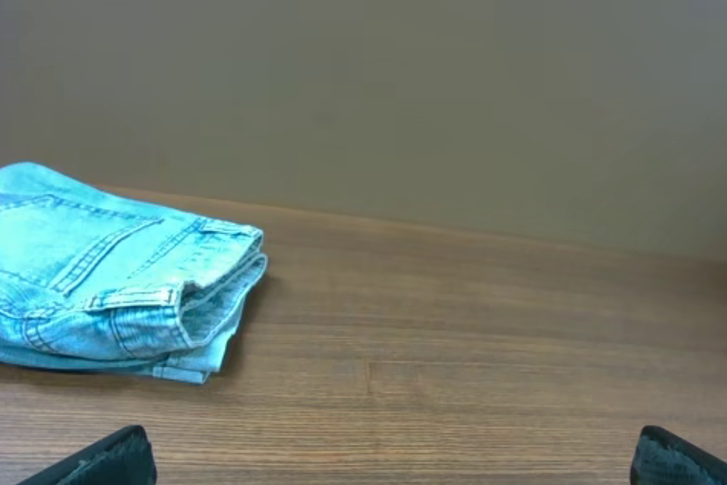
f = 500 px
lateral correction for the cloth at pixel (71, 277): 22.6 cm to the left
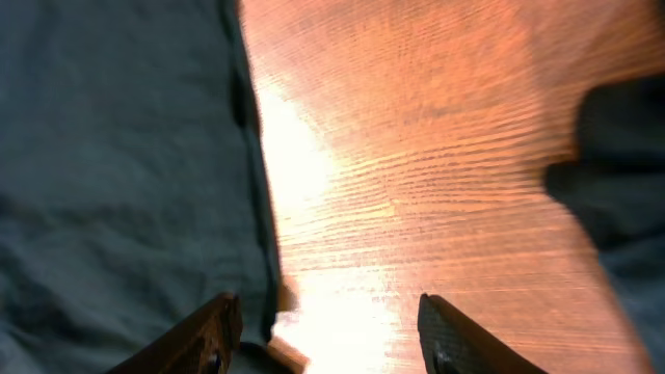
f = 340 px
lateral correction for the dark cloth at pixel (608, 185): 10.6 cm to the right
